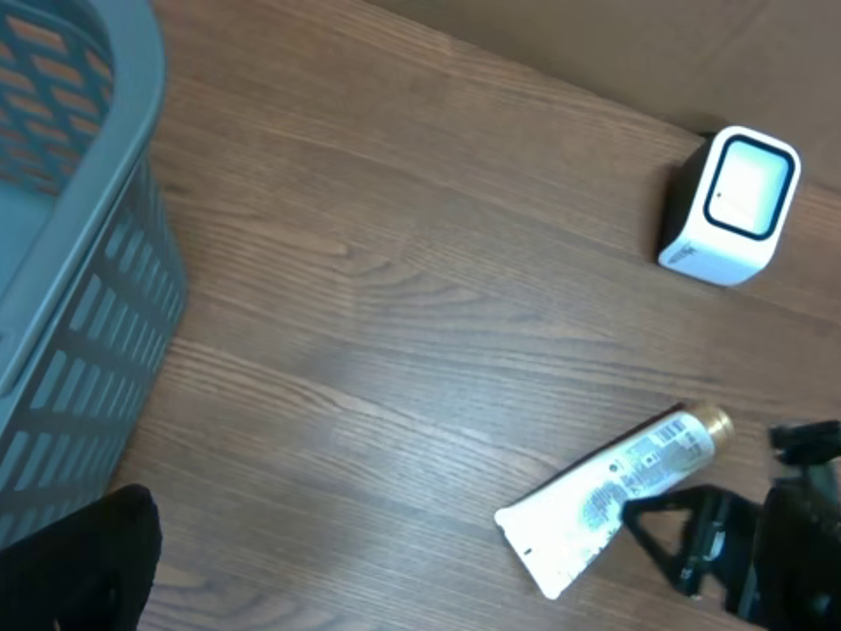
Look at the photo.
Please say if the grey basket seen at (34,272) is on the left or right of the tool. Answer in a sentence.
The grey basket seen at (34,272) is positioned to the gripper's left.
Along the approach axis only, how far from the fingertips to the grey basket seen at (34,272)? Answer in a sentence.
Moving straight along its axis, the tool tip reaches the level of the grey basket seen at (34,272) after 0.110 m.
